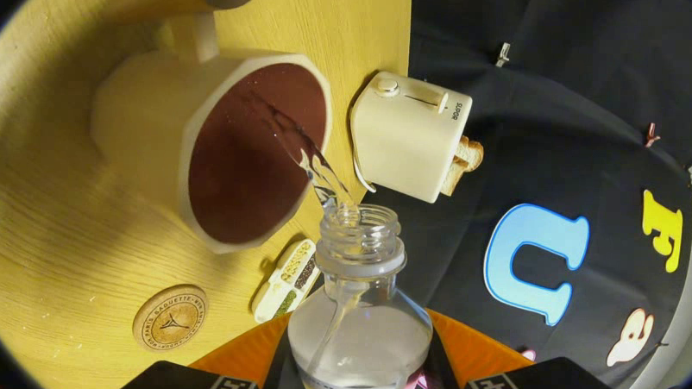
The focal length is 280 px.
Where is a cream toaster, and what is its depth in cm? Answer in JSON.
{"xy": [410, 133], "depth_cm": 34.8}
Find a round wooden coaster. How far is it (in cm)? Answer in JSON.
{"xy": [170, 317], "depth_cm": 19.3}
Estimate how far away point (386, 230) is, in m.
0.094
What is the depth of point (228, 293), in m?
0.286
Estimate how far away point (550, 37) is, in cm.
59.7
